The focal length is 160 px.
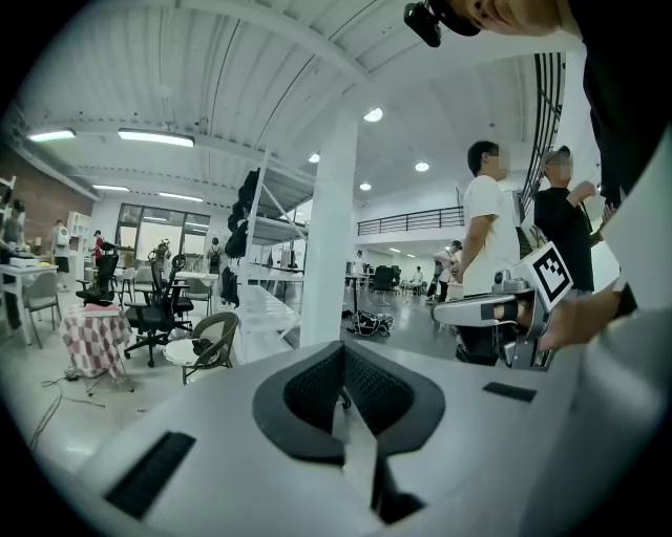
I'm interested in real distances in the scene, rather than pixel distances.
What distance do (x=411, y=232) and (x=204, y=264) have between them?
706.2 centimetres

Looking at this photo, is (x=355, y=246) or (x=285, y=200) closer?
(x=285, y=200)

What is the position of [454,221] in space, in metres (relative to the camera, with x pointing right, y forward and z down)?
(4.087, 4.790, -1.587)

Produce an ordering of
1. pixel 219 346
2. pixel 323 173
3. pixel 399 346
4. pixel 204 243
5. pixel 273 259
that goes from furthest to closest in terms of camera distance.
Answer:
pixel 273 259, pixel 204 243, pixel 399 346, pixel 323 173, pixel 219 346

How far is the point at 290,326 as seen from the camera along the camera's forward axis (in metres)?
1.256

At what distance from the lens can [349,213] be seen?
125.7cm

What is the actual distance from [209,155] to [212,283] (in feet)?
7.371

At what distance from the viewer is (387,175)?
4.983 m

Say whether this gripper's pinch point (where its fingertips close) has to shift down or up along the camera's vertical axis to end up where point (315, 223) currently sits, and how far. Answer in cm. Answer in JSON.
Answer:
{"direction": "up", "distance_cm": 38.3}

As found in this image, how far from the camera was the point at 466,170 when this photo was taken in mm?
3714

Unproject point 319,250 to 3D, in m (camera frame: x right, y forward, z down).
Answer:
(-0.131, 1.112, -0.117)

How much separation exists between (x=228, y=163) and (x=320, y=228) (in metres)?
2.754

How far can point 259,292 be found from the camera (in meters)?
2.293

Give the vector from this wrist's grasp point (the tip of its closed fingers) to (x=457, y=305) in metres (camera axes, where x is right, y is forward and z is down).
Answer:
(0.134, 0.052, -0.006)

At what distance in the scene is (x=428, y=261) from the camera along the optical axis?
5.570 metres

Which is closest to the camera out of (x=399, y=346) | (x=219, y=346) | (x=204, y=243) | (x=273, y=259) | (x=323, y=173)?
(x=219, y=346)

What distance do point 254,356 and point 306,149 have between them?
280.0 cm

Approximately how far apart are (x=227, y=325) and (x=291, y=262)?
3.999 metres

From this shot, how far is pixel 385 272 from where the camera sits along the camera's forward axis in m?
3.881

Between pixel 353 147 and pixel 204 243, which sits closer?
pixel 353 147

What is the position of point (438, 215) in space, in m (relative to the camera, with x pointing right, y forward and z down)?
(3.669, 5.134, -1.880)

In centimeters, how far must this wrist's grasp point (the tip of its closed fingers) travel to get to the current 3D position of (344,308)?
322.5

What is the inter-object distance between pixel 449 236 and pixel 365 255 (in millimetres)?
3191

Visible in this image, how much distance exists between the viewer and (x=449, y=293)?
2.358 meters

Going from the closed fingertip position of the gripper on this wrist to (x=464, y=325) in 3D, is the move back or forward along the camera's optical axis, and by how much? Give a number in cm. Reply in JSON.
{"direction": "forward", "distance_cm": 4.8}

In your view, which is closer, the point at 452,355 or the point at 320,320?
the point at 320,320

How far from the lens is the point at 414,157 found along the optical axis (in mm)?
3851
